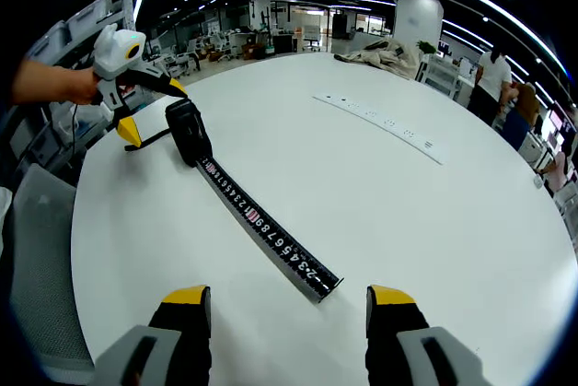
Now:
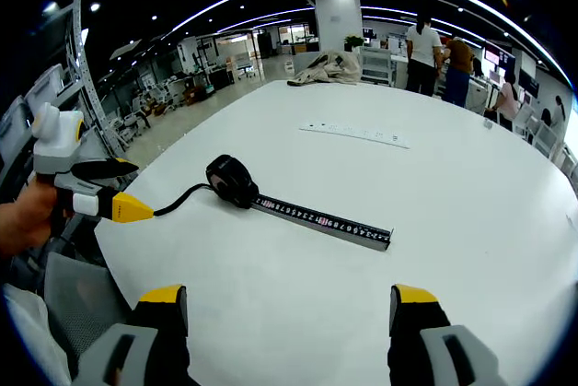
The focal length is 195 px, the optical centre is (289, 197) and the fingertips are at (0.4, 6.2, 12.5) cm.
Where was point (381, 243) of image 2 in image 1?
[314, 290]
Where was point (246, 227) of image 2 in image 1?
[179, 184]
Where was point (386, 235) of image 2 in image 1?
[329, 281]
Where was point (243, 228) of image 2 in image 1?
[176, 184]
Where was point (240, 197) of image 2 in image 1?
[185, 150]
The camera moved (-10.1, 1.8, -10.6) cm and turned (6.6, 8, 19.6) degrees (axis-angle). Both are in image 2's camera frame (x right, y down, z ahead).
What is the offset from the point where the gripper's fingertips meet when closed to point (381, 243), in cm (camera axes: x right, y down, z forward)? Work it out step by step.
Match in image 1: (314, 290)
Lens distortion: small
Corrected for the turn = (314, 290) rotated by (-6.6, -8, -19.6) degrees = (323, 307)
Parallax in y = 307 - 243 = 64 px
Pixels from centre = 307 - 197 = 110 px
Depth = (focal length * move down - pixels from centre * move ahead) / parallax = (195 * 1.8 - 110 * (-10.6)) / 64 = (351 - (-1166)) / 64 = 1517 / 64 = 23.7 cm
Right of the camera ≈ 12.3 cm
Down from the camera ≈ 6.2 cm
Offset = (right, down, depth) - fingertips = (12.3, 6.2, 23.7) - (0.4, 6.2, 12.5) = (11.9, 0.0, 11.2) cm
Is that point where the fingertips would close? no
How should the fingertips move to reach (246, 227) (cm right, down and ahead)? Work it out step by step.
Match in image 1: (179, 184)
Lens distortion: too large to triangulate
Depth ≈ 31.3 cm
Right of the camera ≈ -7.2 cm
Down from the camera ≈ 4.8 cm
Offset = (right, down, depth) - fingertips = (-7.2, 4.8, 31.3) - (0.4, 6.2, 12.5) = (-7.6, -1.4, 18.8) cm
Is that point where the fingertips would close? no
